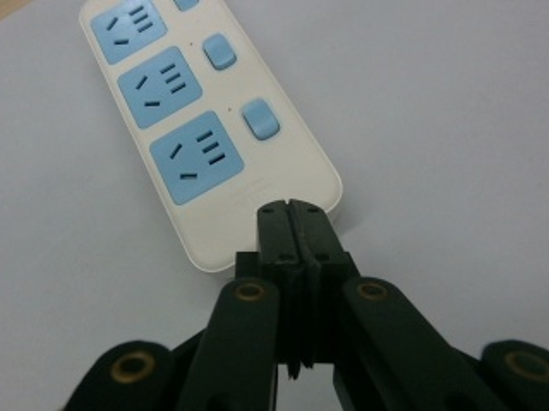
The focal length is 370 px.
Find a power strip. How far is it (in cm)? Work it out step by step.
Location: (234, 154)
Endpoints: (137, 145), (273, 77)
Apparent size = √((273 - 137)² + (145 - 77)²) = 152 px
Physical size ≈ 6.9 cm
Distance from the camera = focal length × physical size / apparent size = 370 × 6.9 / 152 = 16.8 cm
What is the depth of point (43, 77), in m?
0.229
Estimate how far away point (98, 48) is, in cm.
19.0
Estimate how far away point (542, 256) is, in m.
0.157
